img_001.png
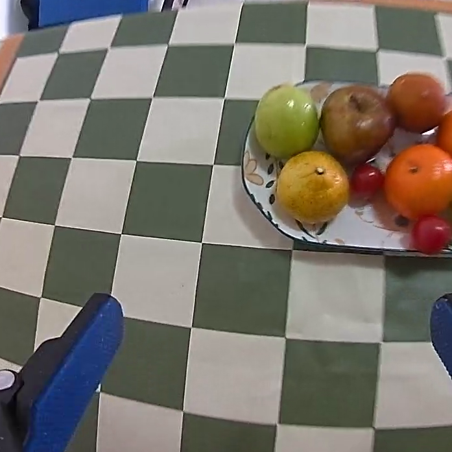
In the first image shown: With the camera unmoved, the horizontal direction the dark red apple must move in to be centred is left.
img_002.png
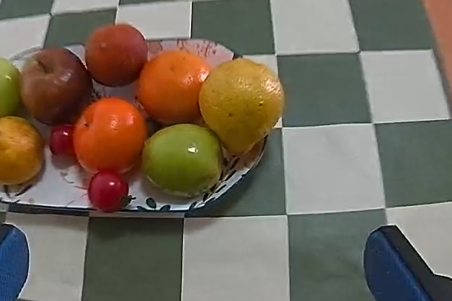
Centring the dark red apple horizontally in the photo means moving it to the right.
